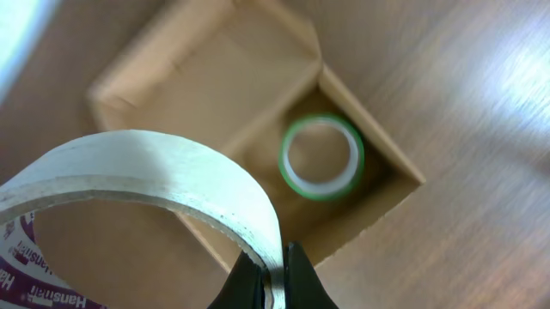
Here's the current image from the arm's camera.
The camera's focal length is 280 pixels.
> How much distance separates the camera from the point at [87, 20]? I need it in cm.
It's roughly 36.3 cm from the lens.
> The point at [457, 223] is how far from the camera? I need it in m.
About 0.332 m.
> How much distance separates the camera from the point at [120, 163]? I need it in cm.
The depth is 6.9 cm.
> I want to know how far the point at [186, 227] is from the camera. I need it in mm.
About 374 mm from the camera.
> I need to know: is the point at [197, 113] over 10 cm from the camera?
Yes
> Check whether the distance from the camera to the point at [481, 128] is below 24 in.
Yes
